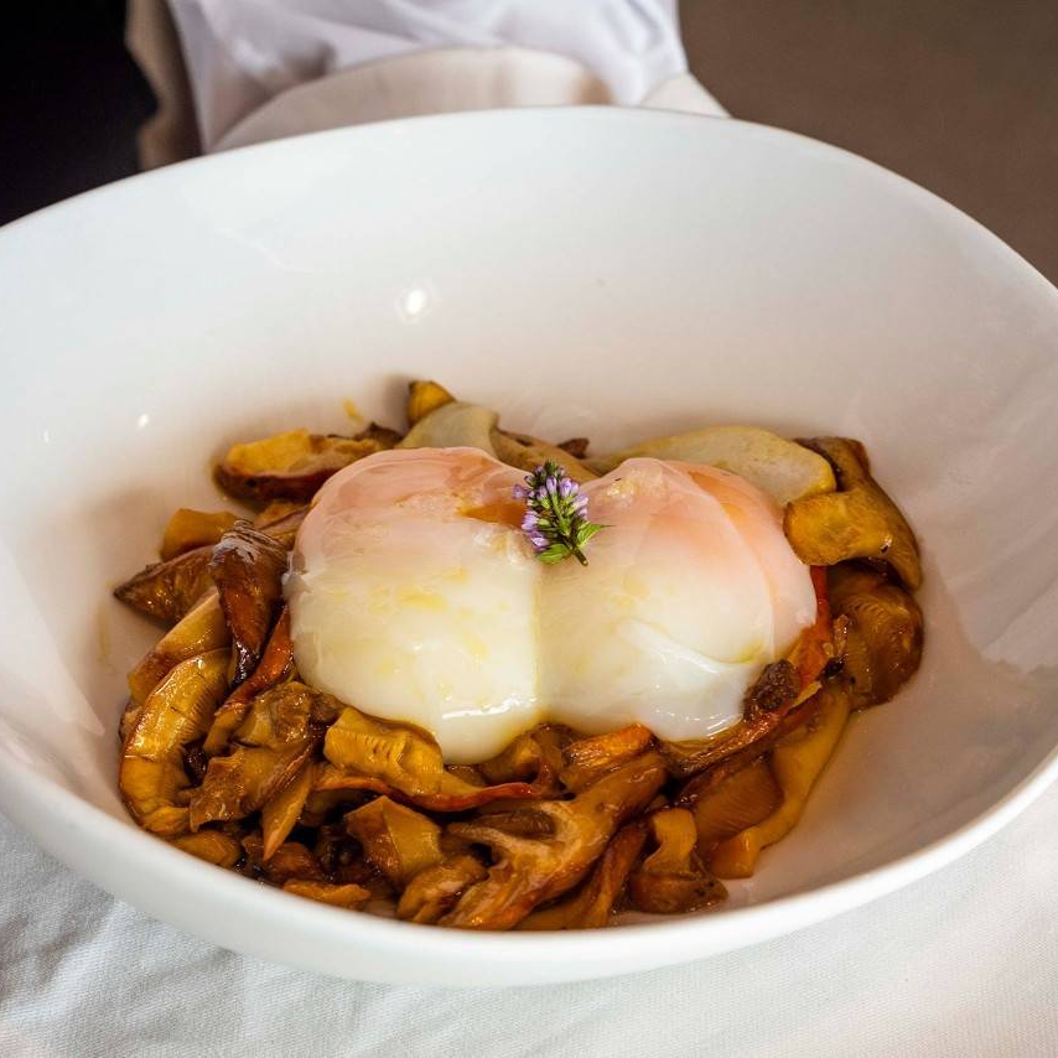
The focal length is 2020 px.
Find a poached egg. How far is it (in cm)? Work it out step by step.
Pixel: (538, 626)
Endpoints: (285, 592), (814, 606)
Apparent size = sqrt((814 - 285)^2 + (606 - 592)^2) = 529 px
Real size: about 8.7 cm
Distance from the camera = focal length * real size / apparent size = 2020 * 8.7 / 529 = 33.2 cm
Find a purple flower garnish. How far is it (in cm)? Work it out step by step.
Pixel: (555, 514)
Endpoints: (539, 468), (582, 565)
Apparent size = sqrt((582 - 539)^2 + (565 - 468)^2) = 106 px
Real size: about 1.7 cm
Distance from the camera = focal length * real size / apparent size = 2020 * 1.7 / 106 = 32.4 cm
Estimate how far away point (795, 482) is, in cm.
36.8
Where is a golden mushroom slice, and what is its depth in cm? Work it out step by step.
Pixel: (740, 459)
Endpoints: (594, 456), (831, 471)
Apparent size = sqrt((831 - 594)^2 + (471 - 456)^2) = 237 px
Real size: about 4.4 cm
Distance from the camera = focal length * real size / apparent size = 2020 * 4.4 / 237 = 37.5 cm
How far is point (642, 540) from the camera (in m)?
0.336
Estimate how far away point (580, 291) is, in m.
0.426
